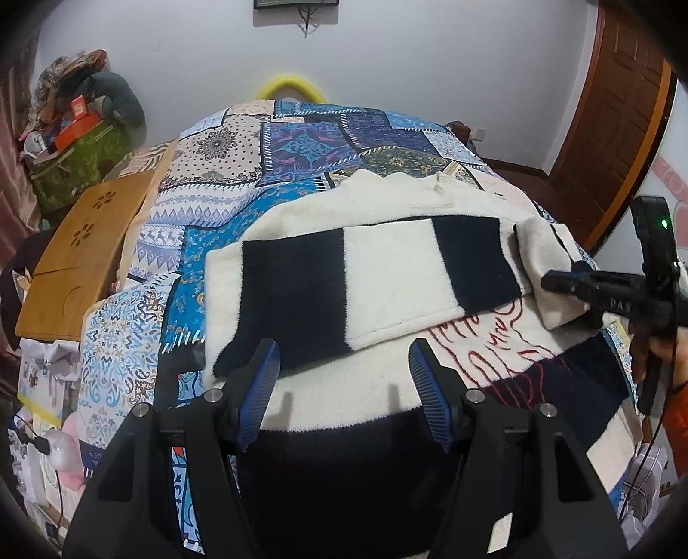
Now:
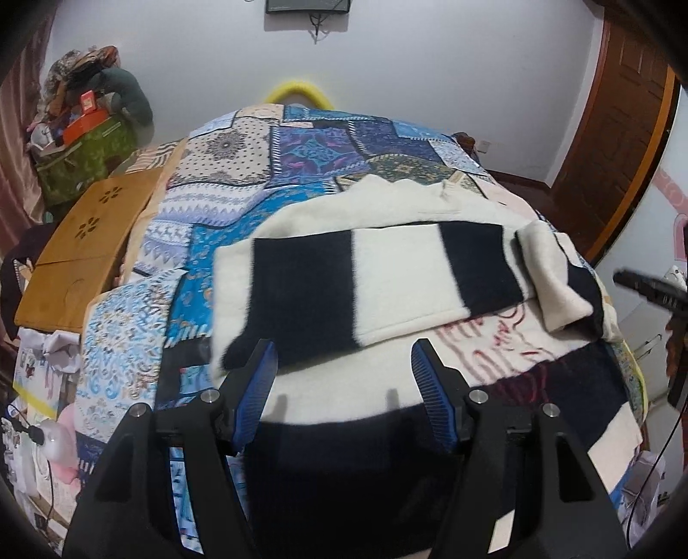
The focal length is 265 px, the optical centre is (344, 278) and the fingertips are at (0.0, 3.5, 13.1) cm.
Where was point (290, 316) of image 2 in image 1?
[281, 320]
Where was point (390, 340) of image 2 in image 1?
[384, 343]
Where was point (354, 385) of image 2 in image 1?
[350, 389]
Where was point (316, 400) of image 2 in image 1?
[314, 405]
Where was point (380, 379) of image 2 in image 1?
[376, 381]
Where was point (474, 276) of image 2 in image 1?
[469, 273]
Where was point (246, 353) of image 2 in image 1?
[240, 358]
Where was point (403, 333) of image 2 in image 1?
[397, 334]
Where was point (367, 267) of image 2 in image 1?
[360, 267]
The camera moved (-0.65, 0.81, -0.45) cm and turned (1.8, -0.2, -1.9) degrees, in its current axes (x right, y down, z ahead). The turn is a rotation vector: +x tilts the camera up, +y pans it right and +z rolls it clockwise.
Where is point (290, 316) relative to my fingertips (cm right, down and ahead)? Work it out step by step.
In image 1: (281, 320)
Lens distortion: too large to triangulate
Depth by eye: about 20.7 cm
Right of the camera = (x - centre x) * depth / focal length = (290 - 344) * 20.7 / 265 = -4.2 cm
Down from the camera = (y - centre y) * depth / focal length = (316 - 278) * 20.7 / 265 = 3.0 cm
From the fingertips = (right, down, depth) - fingertips = (-4.2, 3.0, 20.7) - (0.0, 3.5, 13.1) = (-4.2, -0.5, 7.6) cm
Would closing now pinch that exact spot? no
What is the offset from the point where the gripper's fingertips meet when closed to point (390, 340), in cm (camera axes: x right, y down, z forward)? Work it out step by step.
In image 1: (384, 343)
Lens distortion: small
Without the rotation = (384, 343) rotated by (-1.8, 0.2, 1.9) degrees = (383, 353)
Parallax in y = 353 - 340 = 13 px
Pixels from centre = 353 - 278 = 75 px
Depth = (focal length * move down - pixels from centre * move ahead) / parallax = (265 * 0.81 - 75 * (-0.45)) / 13 = (214.65 - (-33.75)) / 13 = 248.4 / 13 = 19.1 cm
Right of the camera: about 3.4 cm
Down from the camera: about 4.7 cm
From the fingertips = (right, down, depth) - fingertips = (3.4, 4.7, 19.1) - (0.0, 3.5, 13.1) = (3.4, 1.2, 6.0) cm
Would closing now pinch that exact spot? no
